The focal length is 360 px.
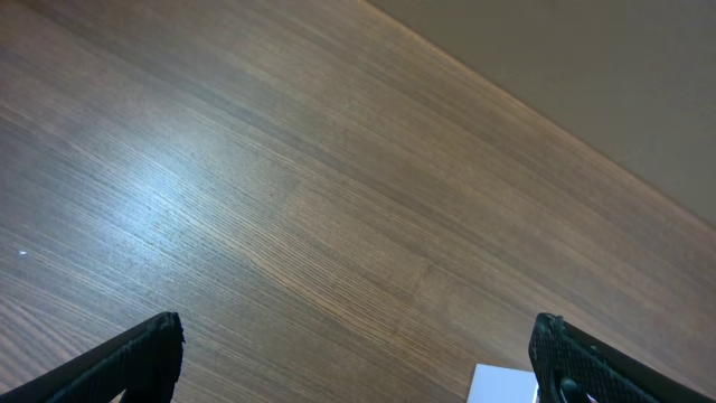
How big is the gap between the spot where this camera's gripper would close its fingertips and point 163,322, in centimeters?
4.7

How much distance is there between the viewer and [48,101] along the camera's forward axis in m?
0.355

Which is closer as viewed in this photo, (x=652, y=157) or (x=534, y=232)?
(x=534, y=232)

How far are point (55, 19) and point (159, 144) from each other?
185 mm

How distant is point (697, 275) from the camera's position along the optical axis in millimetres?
487

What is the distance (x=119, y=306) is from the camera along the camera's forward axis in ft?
1.018

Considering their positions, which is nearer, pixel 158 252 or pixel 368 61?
pixel 158 252

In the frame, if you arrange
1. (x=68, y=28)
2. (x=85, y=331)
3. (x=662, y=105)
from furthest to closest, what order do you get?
(x=662, y=105)
(x=68, y=28)
(x=85, y=331)

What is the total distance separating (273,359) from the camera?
326 millimetres

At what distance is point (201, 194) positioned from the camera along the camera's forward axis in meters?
0.361

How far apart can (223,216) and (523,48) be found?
0.411m

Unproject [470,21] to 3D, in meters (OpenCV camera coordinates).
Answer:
(0.142, -0.230, 0.460)

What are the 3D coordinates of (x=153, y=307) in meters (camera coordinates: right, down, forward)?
(-0.180, 0.092, 0.316)

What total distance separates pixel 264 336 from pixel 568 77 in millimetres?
466

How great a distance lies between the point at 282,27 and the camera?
0.458m

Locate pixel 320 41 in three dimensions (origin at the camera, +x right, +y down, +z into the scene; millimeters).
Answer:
(-49, -206, 465)

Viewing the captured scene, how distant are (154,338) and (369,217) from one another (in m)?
0.321

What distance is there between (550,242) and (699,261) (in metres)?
0.242

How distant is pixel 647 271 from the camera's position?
1.536ft

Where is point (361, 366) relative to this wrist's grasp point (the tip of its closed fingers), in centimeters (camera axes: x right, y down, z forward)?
(0.4, 12.1, 24.8)

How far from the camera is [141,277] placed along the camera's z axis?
0.322 m

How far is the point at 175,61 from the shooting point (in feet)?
1.327

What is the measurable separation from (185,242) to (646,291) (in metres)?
0.547

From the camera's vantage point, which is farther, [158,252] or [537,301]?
[537,301]

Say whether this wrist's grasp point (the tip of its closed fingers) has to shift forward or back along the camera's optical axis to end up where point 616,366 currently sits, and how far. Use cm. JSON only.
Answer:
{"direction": "back", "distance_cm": 2.9}

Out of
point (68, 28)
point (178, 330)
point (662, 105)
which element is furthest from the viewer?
point (662, 105)

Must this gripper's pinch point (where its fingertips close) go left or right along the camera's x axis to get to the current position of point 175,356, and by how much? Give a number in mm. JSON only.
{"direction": "left", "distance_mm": 46}
